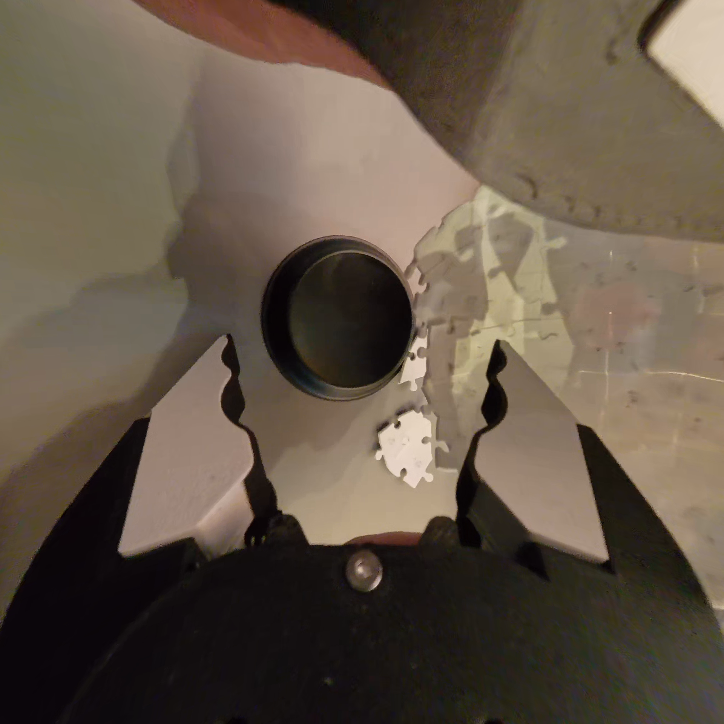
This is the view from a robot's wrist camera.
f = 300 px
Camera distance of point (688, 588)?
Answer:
51 mm.
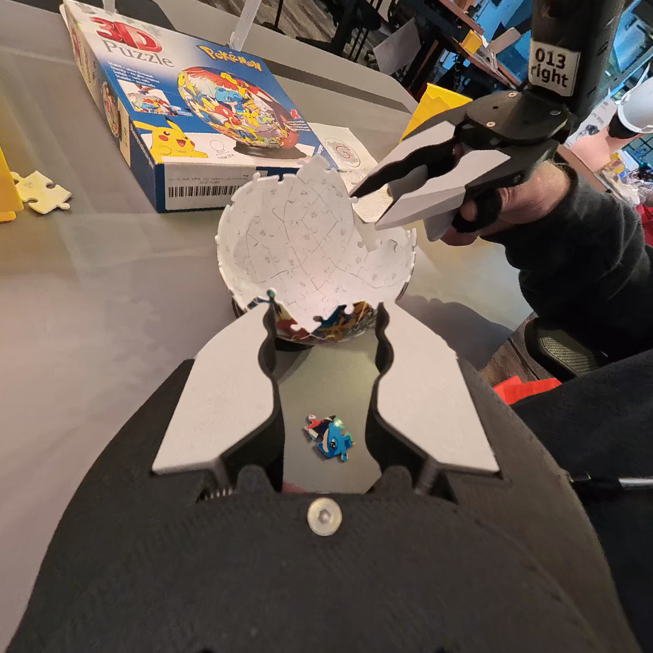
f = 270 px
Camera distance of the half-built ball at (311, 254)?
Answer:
219 mm.
